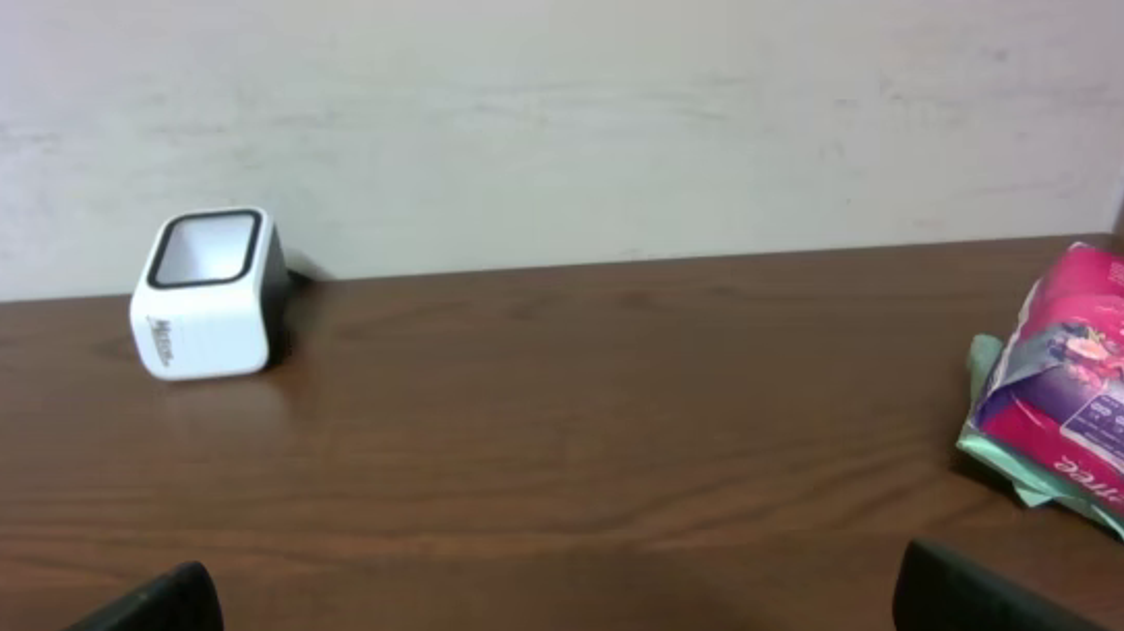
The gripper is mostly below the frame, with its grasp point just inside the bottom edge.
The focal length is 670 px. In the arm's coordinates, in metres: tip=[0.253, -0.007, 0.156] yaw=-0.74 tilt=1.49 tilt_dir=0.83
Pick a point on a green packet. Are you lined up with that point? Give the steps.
Green packet: at (1038, 487)
Spot straight below the gripper: below the picture
Error right in the picture ≈ 0.226 m
Error up in the picture ≈ 0.184 m
Picture right, in the arm's axes = (cos(yaw), sin(yaw)) = (cos(-0.74), sin(-0.74)) = (0.738, -0.674)
Picture up, in the arm's axes = (-sin(yaw), cos(yaw)) = (0.674, 0.738)
Move = error right × picture right + error up × picture up = 0.226 × (0.738, -0.674) + 0.184 × (0.674, 0.738) = (0.291, -0.017) m
Target = tip + move = (0.253, -0.007) + (0.291, -0.017) = (0.544, -0.024) m
Length of the move = √(0.291² + (-0.017)²) = 0.291 m
Lined up (within 0.02 m)? 0.291 ≥ 0.02, so no
